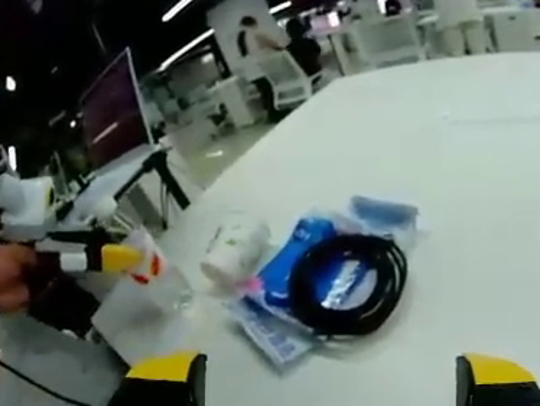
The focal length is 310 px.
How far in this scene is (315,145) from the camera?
2.117 ft

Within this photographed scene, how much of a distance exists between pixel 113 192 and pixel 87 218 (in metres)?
0.08

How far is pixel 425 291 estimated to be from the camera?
0.24 meters

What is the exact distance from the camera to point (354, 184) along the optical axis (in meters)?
0.45

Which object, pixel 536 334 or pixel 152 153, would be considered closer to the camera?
pixel 536 334

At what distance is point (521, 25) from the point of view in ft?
5.99

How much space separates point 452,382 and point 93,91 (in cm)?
92.3

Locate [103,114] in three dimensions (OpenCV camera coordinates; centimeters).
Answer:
(-44.7, -23.0, 69.8)

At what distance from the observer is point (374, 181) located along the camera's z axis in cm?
43.0

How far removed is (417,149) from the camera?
447mm

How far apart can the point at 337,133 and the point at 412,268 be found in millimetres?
431

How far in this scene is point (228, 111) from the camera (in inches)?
154.01

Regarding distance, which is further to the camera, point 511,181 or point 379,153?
point 379,153

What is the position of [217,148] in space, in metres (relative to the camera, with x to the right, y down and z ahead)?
(-0.676, -0.689, 3.799)

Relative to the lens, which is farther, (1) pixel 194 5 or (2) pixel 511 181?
(1) pixel 194 5

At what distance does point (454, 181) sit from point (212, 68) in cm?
495.5

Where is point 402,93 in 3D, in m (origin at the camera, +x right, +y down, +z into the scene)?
(0.335, -0.293, 0.711)

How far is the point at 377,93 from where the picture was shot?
0.78 meters

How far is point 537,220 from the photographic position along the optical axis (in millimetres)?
226

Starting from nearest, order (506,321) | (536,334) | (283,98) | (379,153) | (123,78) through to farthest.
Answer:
(536,334) < (506,321) < (379,153) < (123,78) < (283,98)

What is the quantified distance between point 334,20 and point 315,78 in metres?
1.14

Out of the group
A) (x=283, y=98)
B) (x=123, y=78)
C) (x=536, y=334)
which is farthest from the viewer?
(x=283, y=98)
